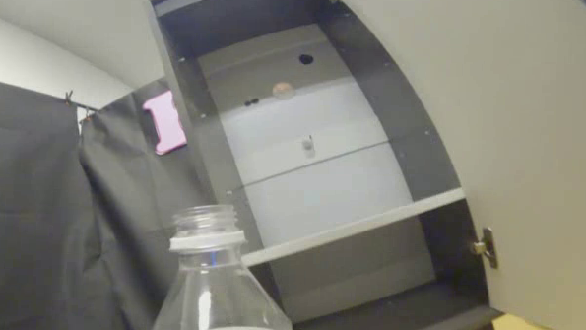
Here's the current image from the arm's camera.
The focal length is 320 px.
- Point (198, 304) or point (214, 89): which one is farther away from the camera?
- Point (214, 89).
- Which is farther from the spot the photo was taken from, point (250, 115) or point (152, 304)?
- Point (152, 304).
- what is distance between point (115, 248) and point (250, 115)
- 769 millimeters.
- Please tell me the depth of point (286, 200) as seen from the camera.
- 716 millimeters.
